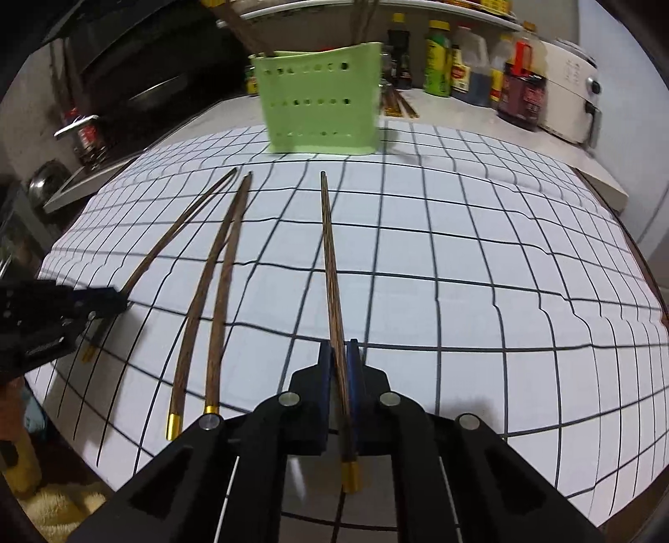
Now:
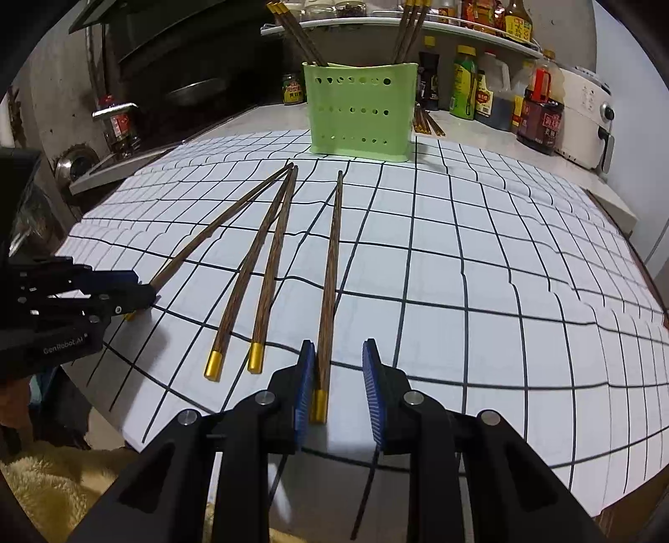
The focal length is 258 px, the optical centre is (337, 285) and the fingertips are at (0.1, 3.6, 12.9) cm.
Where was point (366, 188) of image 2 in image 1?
[327, 193]
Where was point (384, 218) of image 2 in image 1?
[346, 232]
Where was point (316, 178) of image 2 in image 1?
[271, 186]
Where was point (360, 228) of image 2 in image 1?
[318, 248]
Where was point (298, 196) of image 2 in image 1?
[250, 211]
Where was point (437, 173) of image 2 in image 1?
[408, 166]
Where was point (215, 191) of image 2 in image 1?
[168, 210]
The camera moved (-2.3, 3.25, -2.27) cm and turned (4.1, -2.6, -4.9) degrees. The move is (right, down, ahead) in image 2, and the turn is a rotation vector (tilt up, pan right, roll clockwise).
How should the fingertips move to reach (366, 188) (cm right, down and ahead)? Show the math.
In image 1: (327, 193)
Lens distortion: too large to triangulate
Depth ≈ 25.0 cm
Right of the camera ≈ 2.9 cm
Down from the camera ≈ -9.9 cm
Offset = (right, down, depth) - fingertips = (2.9, -9.9, 25.0) - (0.1, 3.6, 12.9) = (2.8, -13.5, 12.1) cm
Between the fingers? no
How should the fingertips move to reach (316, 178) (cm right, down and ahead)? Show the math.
In image 1: (271, 186)
Lens distortion: too large to triangulate
Depth ≈ 26.8 cm
Right of the camera ≈ -2.4 cm
Down from the camera ≈ -11.9 cm
Offset = (right, down, depth) - fingertips = (-2.4, -11.9, 26.8) - (0.1, 3.6, 12.9) = (-2.5, -15.5, 13.9) cm
Between the fingers? no
